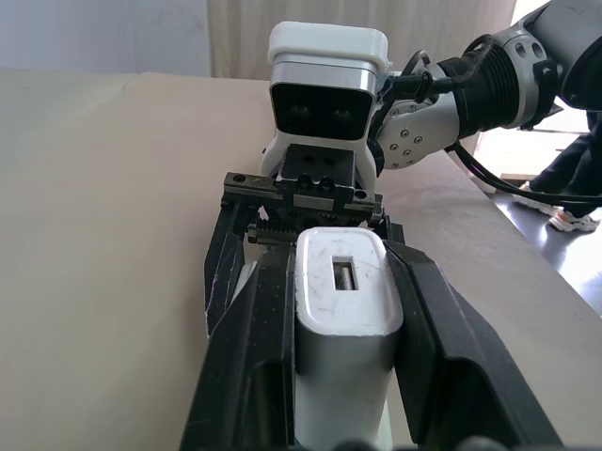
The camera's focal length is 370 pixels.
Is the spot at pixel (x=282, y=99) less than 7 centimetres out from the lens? no
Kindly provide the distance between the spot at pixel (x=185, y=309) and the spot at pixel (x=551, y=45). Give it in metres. about 0.279 metres
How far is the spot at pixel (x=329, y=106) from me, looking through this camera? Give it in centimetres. about 15.4 centimetres
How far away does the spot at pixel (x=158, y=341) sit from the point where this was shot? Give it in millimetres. about 158 millimetres
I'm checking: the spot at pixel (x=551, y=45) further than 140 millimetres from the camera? yes
